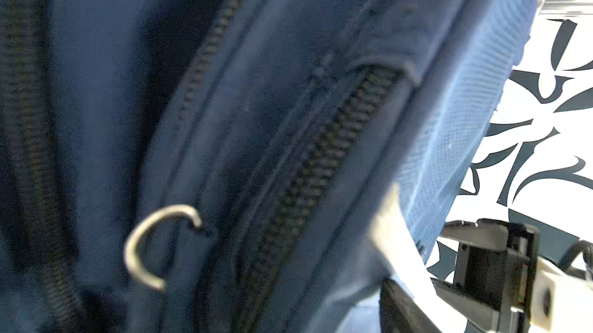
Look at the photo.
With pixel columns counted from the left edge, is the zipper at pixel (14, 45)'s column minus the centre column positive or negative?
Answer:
negative
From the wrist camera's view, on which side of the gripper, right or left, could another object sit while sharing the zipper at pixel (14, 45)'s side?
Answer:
left
